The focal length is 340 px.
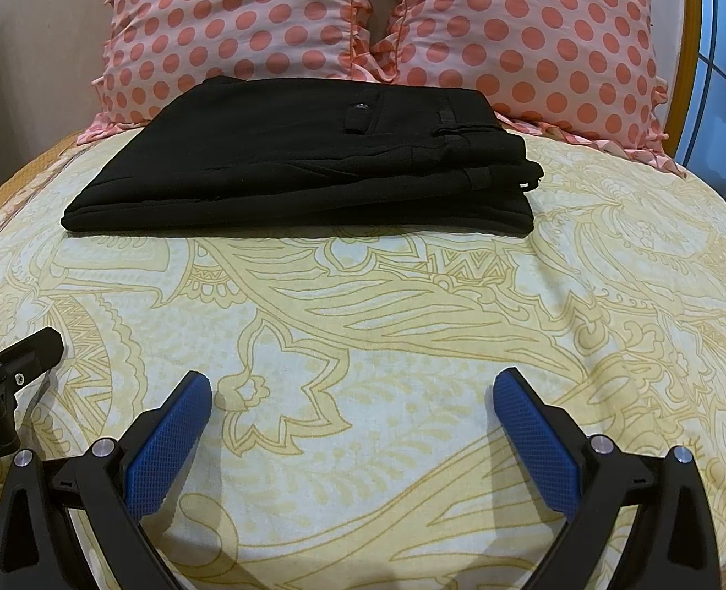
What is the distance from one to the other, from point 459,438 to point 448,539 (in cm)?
3.5

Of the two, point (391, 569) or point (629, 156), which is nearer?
point (391, 569)

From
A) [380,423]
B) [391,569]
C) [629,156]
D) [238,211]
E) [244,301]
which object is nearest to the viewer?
[391,569]

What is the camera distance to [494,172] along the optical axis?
0.551 ft

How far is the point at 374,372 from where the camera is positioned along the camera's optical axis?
12.2 centimetres

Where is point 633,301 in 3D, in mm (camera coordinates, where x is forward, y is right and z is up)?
(144, 150, -6)

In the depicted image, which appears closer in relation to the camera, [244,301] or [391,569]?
[391,569]

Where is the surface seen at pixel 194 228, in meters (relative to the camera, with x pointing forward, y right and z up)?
(0.185, -0.102, 0.040)

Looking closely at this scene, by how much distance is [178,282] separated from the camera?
15.2 cm

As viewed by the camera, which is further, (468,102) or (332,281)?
(468,102)

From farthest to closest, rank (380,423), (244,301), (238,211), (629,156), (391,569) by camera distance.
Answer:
(629,156) > (238,211) > (244,301) > (380,423) > (391,569)

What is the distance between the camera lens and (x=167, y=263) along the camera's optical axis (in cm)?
16.2

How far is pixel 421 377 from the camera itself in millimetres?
120

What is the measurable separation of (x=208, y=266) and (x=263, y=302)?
43 millimetres

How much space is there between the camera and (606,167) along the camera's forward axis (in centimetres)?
27.8

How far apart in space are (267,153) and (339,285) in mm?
111

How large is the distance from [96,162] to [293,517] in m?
0.425

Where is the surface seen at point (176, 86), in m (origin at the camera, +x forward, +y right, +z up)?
(0.345, -0.251, 0.279)

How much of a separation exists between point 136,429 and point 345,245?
0.430ft

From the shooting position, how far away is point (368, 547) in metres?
0.079

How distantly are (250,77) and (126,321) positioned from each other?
35.2cm

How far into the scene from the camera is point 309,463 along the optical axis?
0.097 metres

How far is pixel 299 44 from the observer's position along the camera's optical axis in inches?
12.82
